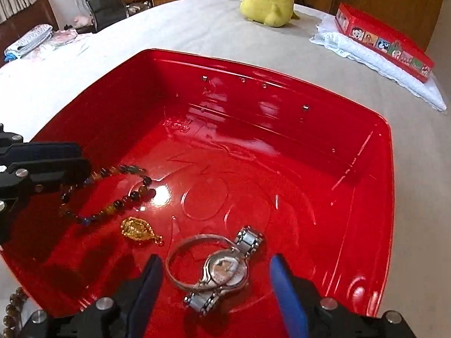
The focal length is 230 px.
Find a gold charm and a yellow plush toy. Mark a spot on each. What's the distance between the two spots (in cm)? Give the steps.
Gold charm: at (136, 229), depth ≈ 16.7 cm
Yellow plush toy: at (274, 11), depth ≈ 37.7 cm
Gap across the image ≈ 47.9 cm
Depth gap = 37.7 - 16.7 = 21.0 cm
Distance = √(gap across the image² + depth gap²) = √(47.9² + 21.0²) = 52.3 cm
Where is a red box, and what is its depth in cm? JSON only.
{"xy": [354, 23], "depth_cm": 32.5}
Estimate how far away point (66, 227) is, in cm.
17.1
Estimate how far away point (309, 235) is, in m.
0.170
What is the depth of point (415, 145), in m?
0.232
